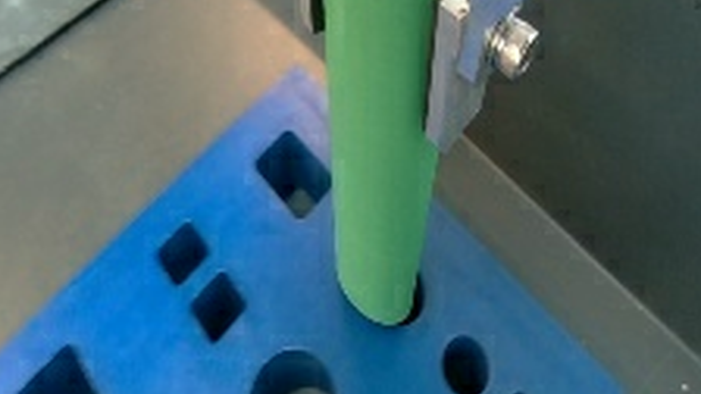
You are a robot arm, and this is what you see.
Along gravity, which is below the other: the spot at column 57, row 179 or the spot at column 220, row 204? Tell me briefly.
The one that's lower is the spot at column 57, row 179.
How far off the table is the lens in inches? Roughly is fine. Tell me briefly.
The camera is 11 inches above the table.
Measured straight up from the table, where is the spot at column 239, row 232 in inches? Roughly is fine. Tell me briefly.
Measured up from the table, the spot at column 239, row 232 is at 2 inches.
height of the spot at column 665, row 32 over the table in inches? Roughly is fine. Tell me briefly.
The spot at column 665, row 32 is 4 inches above the table.
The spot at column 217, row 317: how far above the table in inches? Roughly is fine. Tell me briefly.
The spot at column 217, row 317 is 1 inch above the table.
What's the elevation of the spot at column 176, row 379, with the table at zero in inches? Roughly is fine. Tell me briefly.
The spot at column 176, row 379 is 2 inches above the table.
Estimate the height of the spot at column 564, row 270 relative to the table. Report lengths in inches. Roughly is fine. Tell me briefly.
Measured up from the table, the spot at column 564, row 270 is at 0 inches.
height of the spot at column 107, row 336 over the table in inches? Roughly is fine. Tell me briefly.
Measured up from the table, the spot at column 107, row 336 is at 2 inches.
